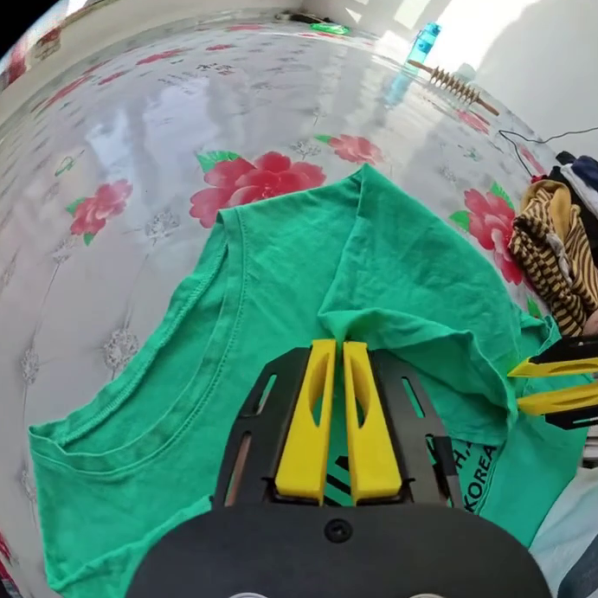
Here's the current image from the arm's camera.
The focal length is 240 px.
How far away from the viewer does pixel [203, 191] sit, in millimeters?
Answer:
227 mm
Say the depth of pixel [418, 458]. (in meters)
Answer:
0.055 m
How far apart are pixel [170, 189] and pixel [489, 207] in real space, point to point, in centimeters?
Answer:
45.3 cm
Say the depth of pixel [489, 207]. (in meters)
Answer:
0.318 m
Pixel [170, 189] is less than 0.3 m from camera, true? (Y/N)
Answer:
Y
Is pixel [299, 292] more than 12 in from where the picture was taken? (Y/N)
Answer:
N
